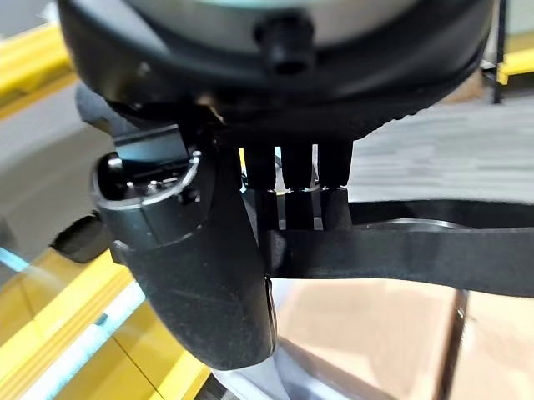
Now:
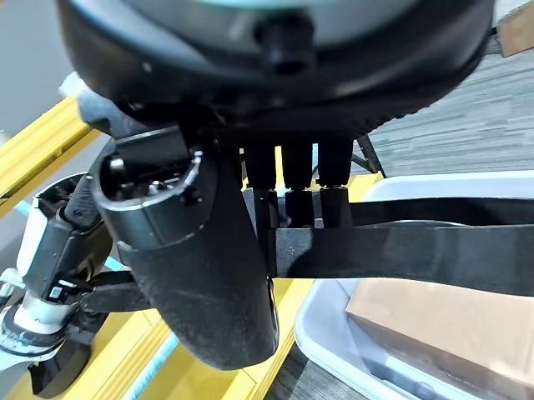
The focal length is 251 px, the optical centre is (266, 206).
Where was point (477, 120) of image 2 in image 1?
[406, 158]
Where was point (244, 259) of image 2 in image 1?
on the gripper
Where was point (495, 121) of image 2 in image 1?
[419, 160]
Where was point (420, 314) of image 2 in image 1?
[330, 336]
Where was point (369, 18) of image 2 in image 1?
on the gripper
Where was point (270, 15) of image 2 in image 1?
on the gripper
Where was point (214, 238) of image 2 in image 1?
on the gripper
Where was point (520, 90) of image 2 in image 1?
[442, 137]
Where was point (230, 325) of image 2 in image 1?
on the gripper
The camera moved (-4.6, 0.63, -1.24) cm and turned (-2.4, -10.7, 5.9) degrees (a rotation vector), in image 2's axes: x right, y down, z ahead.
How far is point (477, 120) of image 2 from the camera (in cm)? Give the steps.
Same point in image 1: (406, 158)
Lens distortion: small
Corrected for the turn = (406, 158) rotated by (2.4, 10.7, -5.9) degrees = (470, 121)
Parallax in x = 470 − 477 = -7 px, too small to triangulate
Estimated depth ≈ 116.8 cm
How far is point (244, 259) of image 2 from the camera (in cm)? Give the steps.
Same point in image 1: it moves with the camera, so can't triangulate
Estimated depth ≈ 6.9 cm
